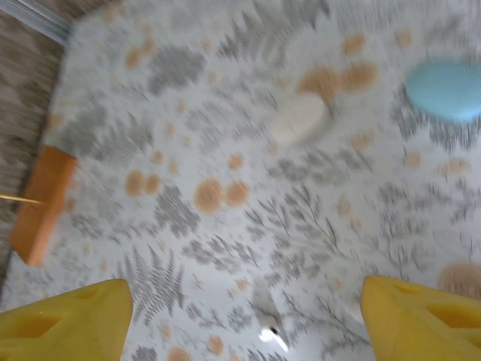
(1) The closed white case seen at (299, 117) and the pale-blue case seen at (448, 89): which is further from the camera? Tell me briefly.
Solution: The closed white case, it's more distant.
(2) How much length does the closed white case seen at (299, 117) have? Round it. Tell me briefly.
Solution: I make the closed white case seen at (299, 117) about 0.06 m.
